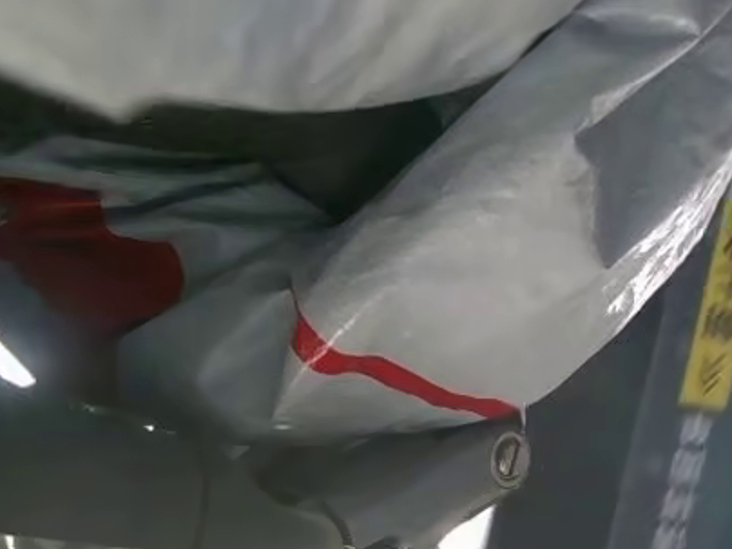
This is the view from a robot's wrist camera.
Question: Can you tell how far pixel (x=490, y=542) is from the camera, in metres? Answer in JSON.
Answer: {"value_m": 0.302}

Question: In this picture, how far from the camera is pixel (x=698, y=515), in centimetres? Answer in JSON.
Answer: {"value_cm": 31.1}

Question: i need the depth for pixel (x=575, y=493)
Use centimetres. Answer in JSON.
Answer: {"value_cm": 30.5}

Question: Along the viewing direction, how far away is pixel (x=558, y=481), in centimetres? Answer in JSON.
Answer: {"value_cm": 30.4}

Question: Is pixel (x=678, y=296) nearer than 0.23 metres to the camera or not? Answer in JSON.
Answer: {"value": false}

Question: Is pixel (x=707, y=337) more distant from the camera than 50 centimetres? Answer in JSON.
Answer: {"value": false}

